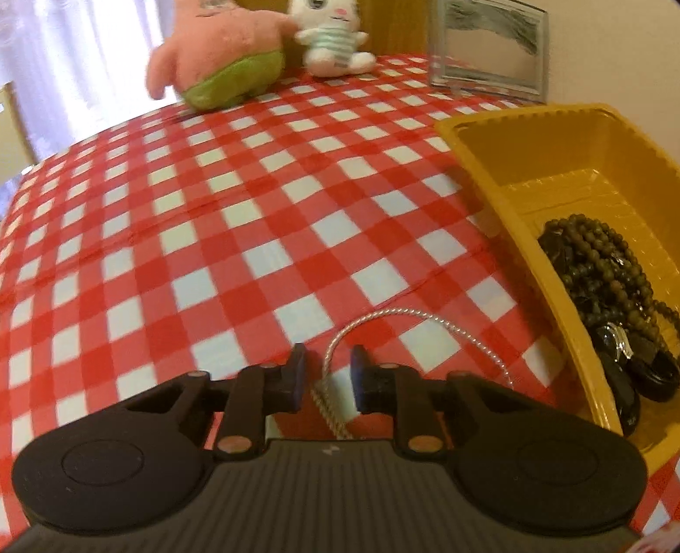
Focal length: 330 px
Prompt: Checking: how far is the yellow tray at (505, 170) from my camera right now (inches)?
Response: 10.0 in.

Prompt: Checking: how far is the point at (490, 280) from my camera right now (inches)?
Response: 8.0 in.

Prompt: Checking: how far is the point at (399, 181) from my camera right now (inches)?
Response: 10.6 in.

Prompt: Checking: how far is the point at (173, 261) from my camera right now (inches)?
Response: 8.4 in.

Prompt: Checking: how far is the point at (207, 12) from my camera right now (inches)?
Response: 11.2 in.

